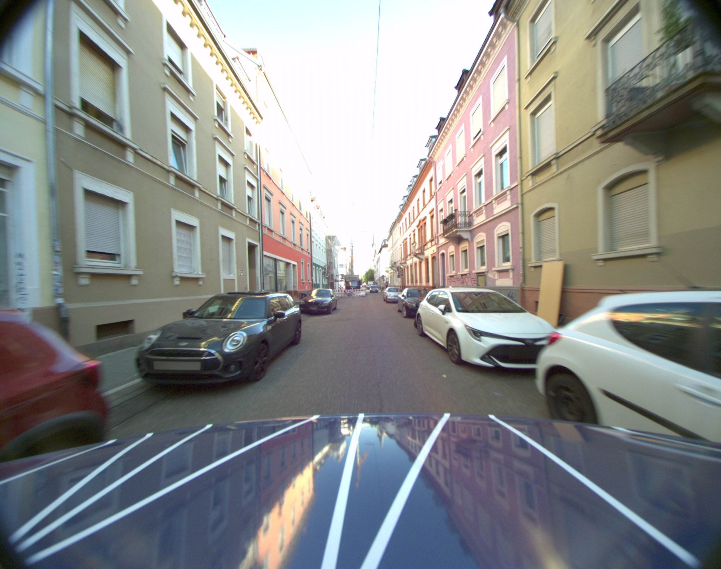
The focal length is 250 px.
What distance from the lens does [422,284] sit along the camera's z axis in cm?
2676

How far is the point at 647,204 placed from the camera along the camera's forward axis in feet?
18.0

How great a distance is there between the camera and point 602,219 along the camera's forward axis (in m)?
6.33

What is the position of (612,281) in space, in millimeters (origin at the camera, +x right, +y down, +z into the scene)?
(6094, -147, 6158)

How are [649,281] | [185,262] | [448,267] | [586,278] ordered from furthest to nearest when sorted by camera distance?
[448,267]
[185,262]
[586,278]
[649,281]

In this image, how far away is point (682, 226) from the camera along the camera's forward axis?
4.76 meters

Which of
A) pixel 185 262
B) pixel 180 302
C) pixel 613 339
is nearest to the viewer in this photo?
pixel 613 339

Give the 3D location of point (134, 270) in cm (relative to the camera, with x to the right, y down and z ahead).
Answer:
(-588, -43, 655)

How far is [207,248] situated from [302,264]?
50.2ft

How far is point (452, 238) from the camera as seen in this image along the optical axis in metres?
15.8

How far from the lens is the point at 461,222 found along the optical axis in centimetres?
1552

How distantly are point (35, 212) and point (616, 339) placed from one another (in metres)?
8.61

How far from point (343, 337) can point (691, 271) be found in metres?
7.75

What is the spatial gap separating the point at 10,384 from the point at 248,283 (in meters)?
11.9

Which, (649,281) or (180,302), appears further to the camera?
(180,302)

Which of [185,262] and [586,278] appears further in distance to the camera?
[185,262]

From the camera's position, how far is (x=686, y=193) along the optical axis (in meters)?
4.69

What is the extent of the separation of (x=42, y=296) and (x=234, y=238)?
725 centimetres

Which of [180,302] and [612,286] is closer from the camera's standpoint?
[612,286]

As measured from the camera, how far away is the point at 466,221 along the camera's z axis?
1557 centimetres

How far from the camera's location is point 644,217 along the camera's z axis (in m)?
5.54

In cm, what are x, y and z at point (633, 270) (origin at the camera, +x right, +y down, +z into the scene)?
(604, -37, 563)

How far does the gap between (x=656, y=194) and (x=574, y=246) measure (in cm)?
220
